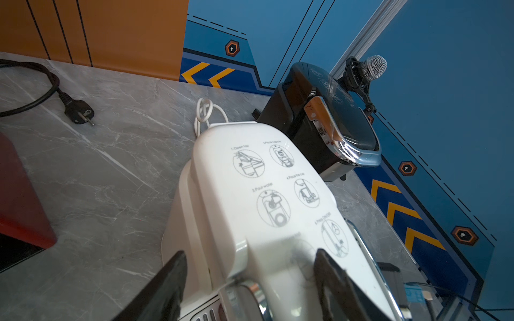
- the black machine near (x=311, y=109) lateral side vs the fingertips: right
- vertical error from the gripper axis to the white machine near (x=254, y=216), wrist view: up by 1.2 cm
- the black machine near (x=311, y=109) forward offset from fingertips along the tool axis: 19.3 cm
- forward gap from the gripper tips along the tool axis to the white machine near (x=254, y=216): 1.6 cm
